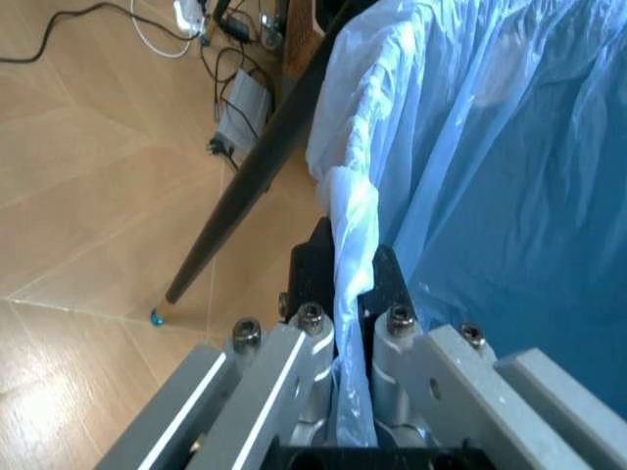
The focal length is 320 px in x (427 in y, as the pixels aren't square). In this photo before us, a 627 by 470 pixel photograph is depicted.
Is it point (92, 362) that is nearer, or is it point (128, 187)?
point (92, 362)

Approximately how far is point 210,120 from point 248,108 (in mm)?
132

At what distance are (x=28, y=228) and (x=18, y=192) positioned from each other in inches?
2.68

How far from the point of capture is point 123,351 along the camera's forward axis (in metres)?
0.698

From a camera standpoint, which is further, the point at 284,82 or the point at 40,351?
the point at 284,82

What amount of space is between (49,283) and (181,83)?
57.7cm

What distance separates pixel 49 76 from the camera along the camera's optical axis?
0.788 m

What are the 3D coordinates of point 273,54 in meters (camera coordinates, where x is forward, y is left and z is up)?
(1.301, 0.159, 0.562)

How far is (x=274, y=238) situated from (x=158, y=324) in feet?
1.313

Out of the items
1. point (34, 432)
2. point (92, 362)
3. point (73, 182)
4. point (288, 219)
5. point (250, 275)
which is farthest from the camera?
point (288, 219)

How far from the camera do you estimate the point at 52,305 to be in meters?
0.652

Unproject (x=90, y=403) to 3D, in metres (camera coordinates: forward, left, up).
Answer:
(0.637, 0.452, -0.256)

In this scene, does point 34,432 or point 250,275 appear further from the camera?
point 250,275

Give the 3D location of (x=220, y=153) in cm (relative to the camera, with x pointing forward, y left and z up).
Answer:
(101.0, 29.2, 19.9)

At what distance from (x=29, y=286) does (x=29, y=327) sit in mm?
65

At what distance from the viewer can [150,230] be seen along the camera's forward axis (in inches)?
31.97

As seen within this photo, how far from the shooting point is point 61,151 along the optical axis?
2.462 ft

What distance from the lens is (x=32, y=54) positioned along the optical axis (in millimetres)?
783

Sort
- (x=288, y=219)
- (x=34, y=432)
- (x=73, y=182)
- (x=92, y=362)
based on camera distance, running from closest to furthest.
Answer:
(x=34, y=432), (x=92, y=362), (x=73, y=182), (x=288, y=219)

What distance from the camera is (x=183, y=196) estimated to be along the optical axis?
0.892 m

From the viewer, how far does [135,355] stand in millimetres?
708

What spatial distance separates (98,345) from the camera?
675 millimetres

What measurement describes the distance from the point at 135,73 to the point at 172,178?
0.271 metres
